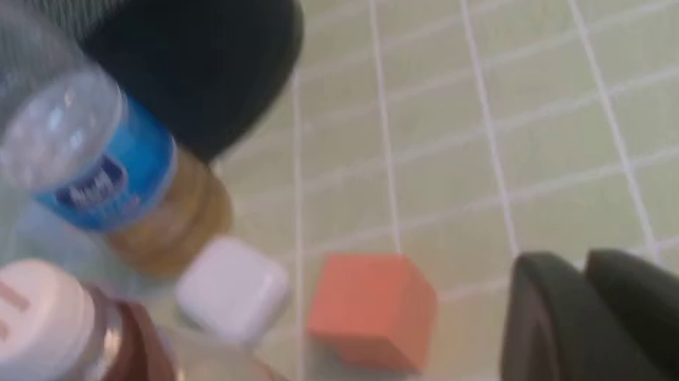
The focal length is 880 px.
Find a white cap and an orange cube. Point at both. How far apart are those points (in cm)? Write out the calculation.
White cap: at (41, 345), depth: about 22.1 cm
Orange cube: at (375, 304), depth: about 34.4 cm
Gap across the image: about 10.3 cm
Depth gap = 34.4 - 22.1 = 12.3 cm
Straight-line distance = sqrt(gap across the image^2 + depth gap^2) = sqrt(10.3^2 + 12.3^2) = 16.0 cm
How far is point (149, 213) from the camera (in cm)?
41.4
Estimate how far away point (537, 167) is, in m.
0.389
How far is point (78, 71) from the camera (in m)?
0.383
